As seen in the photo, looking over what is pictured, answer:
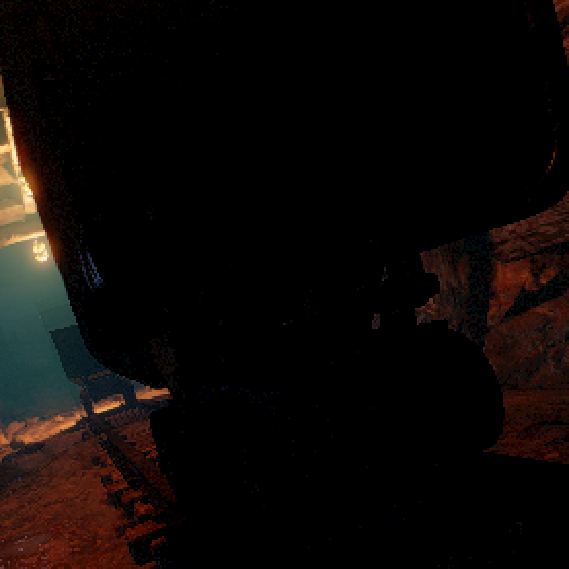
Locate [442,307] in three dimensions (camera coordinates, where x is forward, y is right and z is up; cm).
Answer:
(438, 102, -20)

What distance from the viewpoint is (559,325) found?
3.97m

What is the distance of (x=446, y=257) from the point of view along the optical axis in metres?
4.32

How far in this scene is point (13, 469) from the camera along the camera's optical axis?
681cm

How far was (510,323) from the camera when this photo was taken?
416cm

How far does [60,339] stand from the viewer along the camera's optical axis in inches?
378

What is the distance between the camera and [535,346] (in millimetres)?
4034

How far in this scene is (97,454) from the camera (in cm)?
534

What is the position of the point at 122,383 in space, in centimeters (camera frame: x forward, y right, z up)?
(1031, -261, -166)

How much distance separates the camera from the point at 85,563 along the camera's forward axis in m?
3.16

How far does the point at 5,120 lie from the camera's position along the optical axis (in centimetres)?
840

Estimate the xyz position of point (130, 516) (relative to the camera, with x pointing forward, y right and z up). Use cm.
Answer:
(307, -77, -117)
